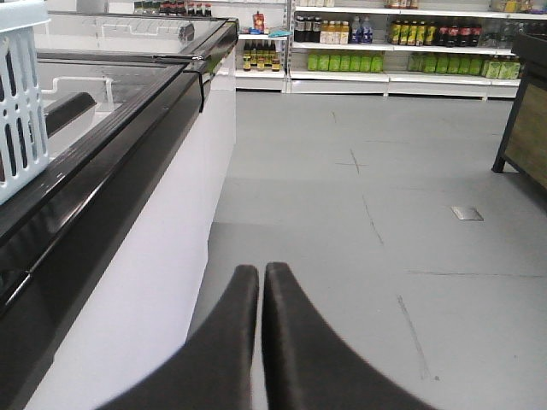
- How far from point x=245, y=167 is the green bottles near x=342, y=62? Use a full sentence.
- Measured point to point, the green bottles near x=342, y=62 and point x=245, y=167 are 2.04 metres apart.
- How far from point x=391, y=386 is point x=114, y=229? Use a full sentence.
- Measured point to point, point x=114, y=229 and point x=391, y=386 are 0.38 metres apart.
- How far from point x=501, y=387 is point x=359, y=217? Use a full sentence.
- Measured point to point, point x=359, y=217 and point x=501, y=387 are 0.91 metres apart.
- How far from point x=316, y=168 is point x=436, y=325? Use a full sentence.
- Measured point to point, point x=436, y=325 and point x=316, y=168 are 1.22 metres apart.
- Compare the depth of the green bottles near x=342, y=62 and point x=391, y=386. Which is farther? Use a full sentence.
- Between point x=391, y=386 and the green bottles near x=342, y=62, the one that lies farther from the camera is the green bottles near x=342, y=62.
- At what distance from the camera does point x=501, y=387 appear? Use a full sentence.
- In this image, the depth of point x=501, y=387 is roughly 1.18 metres.
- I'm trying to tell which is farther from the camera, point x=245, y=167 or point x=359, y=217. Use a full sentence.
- Between point x=245, y=167 and point x=359, y=217, the object deeper in the scene is point x=245, y=167.
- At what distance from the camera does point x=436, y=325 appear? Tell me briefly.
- Point x=436, y=325 has a depth from the camera of 1.38 metres.
